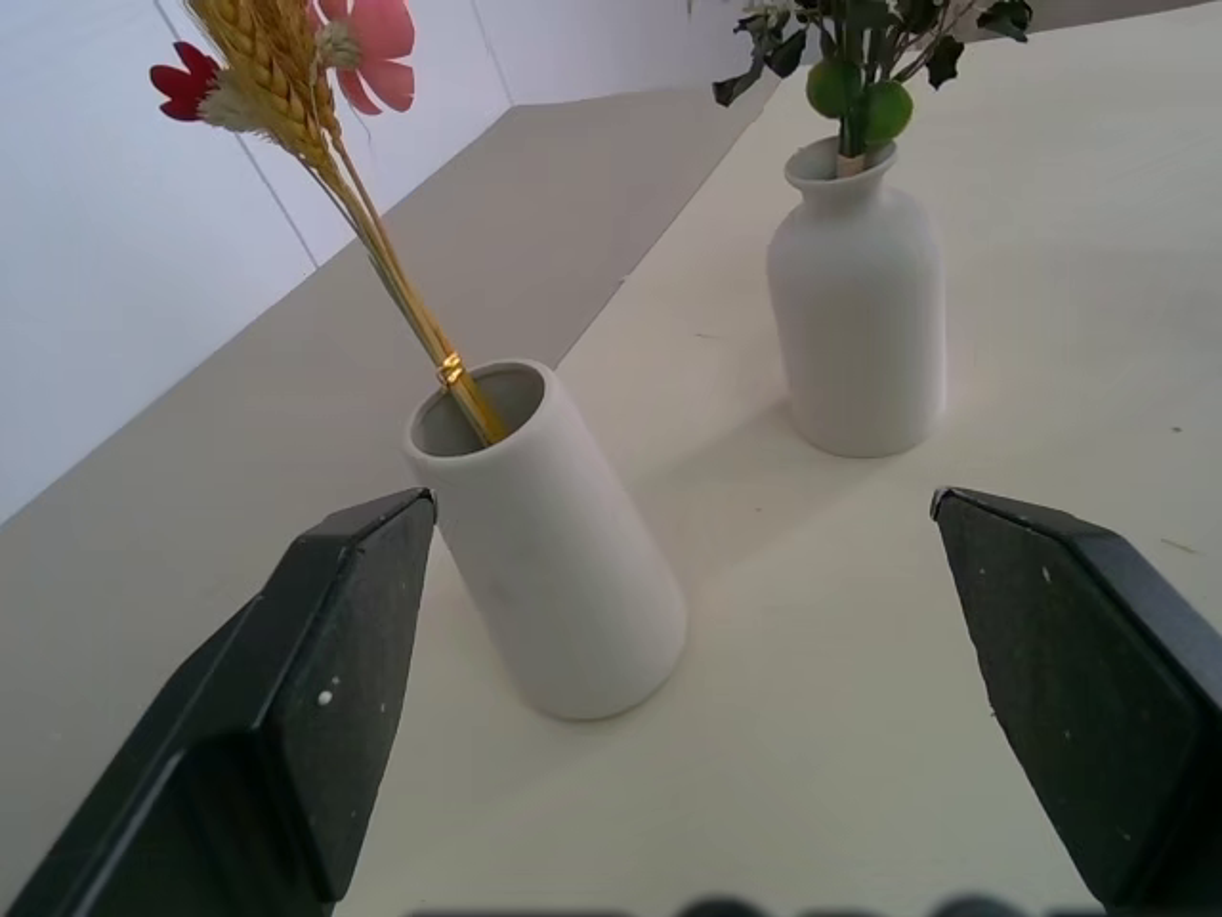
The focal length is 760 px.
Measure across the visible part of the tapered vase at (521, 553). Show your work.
Physical span ≈ 6.8 cm
Opposite edges: (463, 583), (631, 499)
Apparent span = √((631 - 463)² + (583 - 499)²) = 188 px
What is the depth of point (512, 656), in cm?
28.8
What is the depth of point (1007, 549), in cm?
8.6
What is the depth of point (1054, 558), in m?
0.077
